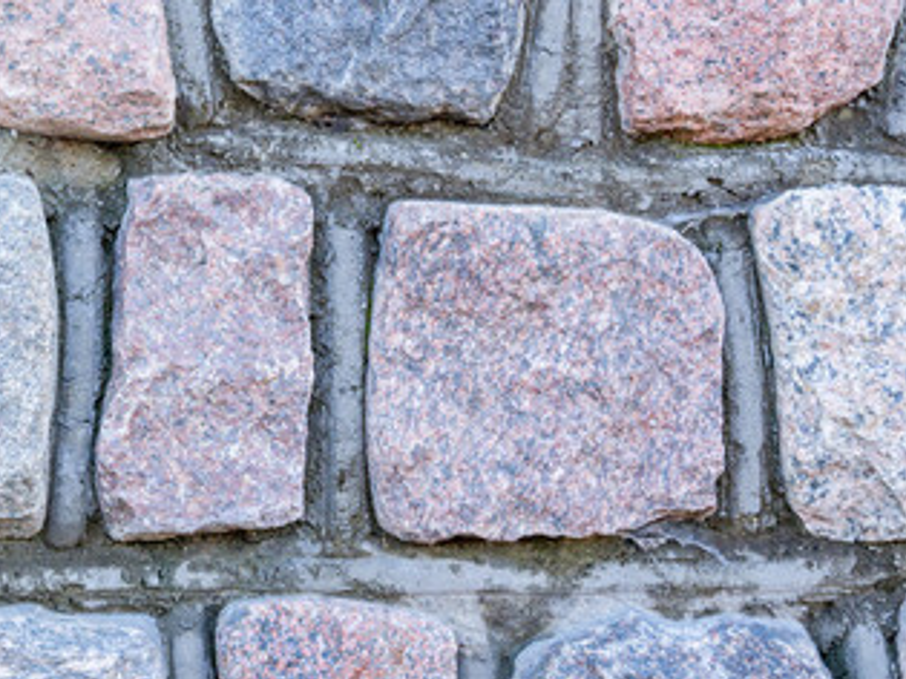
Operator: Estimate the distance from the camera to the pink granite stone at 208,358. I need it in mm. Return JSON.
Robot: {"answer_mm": 1039}
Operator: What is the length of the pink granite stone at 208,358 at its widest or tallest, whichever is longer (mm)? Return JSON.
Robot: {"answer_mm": 178}
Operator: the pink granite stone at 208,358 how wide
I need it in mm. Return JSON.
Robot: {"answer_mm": 99}
